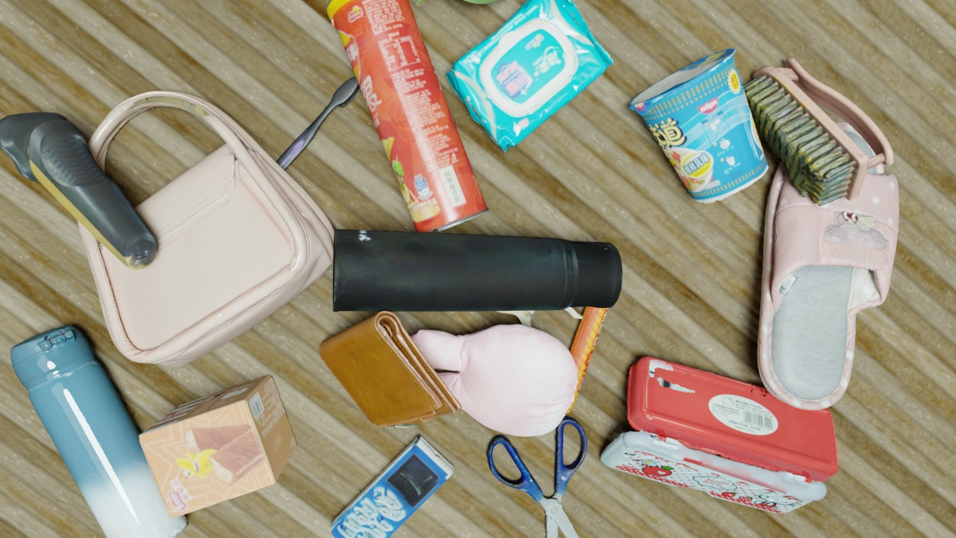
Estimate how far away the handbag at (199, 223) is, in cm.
60.3
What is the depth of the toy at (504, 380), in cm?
62.9
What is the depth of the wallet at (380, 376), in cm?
60.3
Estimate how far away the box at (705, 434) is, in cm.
66.3
